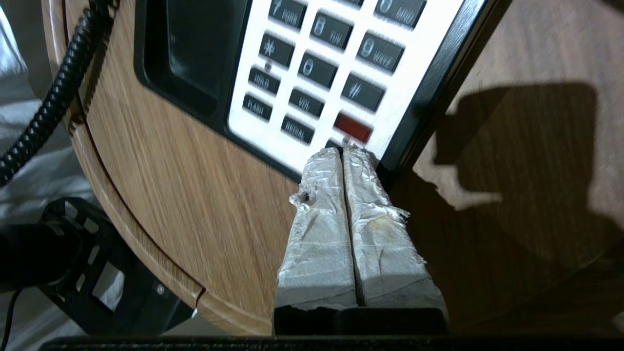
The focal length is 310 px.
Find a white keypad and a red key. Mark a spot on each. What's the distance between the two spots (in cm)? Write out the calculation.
White keypad: at (312, 73), depth ≈ 12.5 cm
Red key: at (353, 127), depth ≈ 12.4 cm
Gap across the image ≈ 2.7 cm
Depth gap = 12.5 - 12.4 = 0.1 cm
Total distance = √(gap across the image² + depth gap²) = √(2.7² + 0.1²) = 2.7 cm
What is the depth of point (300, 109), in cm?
13.3
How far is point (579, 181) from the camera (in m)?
0.126
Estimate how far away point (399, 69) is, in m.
0.110
